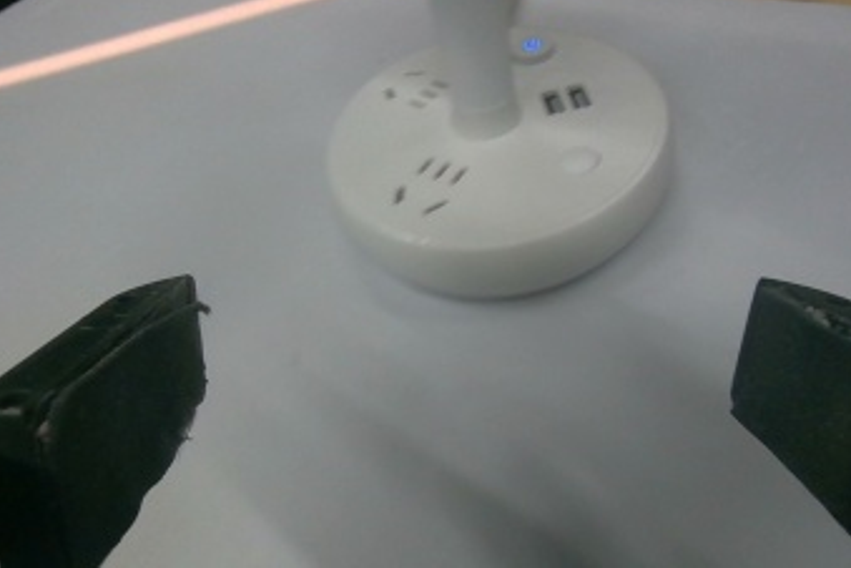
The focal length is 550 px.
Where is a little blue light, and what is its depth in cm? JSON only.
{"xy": [530, 46], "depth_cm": 20.3}
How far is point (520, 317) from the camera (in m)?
0.169
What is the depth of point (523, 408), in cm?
15.2
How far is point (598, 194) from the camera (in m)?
0.155
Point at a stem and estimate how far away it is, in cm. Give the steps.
Pixel: (470, 41)
Opposite edges: (444, 54), (508, 41)
Apparent span = sqrt((508 - 444)**2 + (54 - 41)**2) = 65 px
True span ~ 1.9 cm
Distance from the camera = focal length * true span / apparent span = 550 * 1.9 / 65 = 16.1 cm
